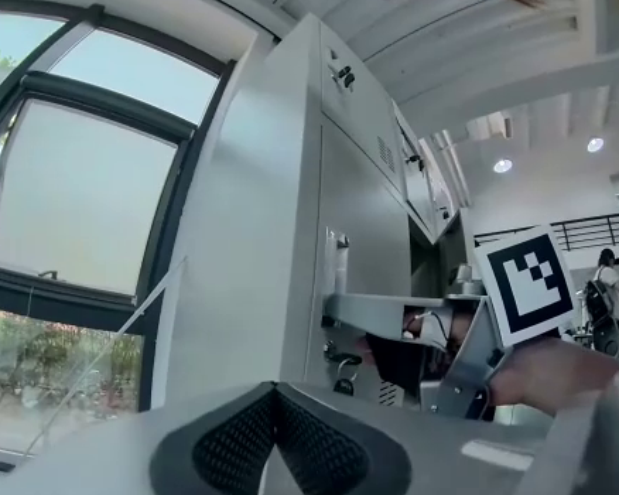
How far does the camera sit from the spot at pixel (389,317)?
(a) 16.1 cm (b) 8.6 cm
Answer:
a
which is deeper the spot at pixel (276,252) or the spot at pixel (98,287)
(a) the spot at pixel (98,287) (b) the spot at pixel (276,252)
Answer:
a
What's the depth of the spot at pixel (424,217) in this frame?
(a) 59.8 cm (b) 36.4 cm
Answer:
a
Depth estimate for the spot at pixel (370,164), please.
(a) 8.4 cm (b) 22.8 cm (c) 13.8 cm (d) 37.6 cm
Answer:
d
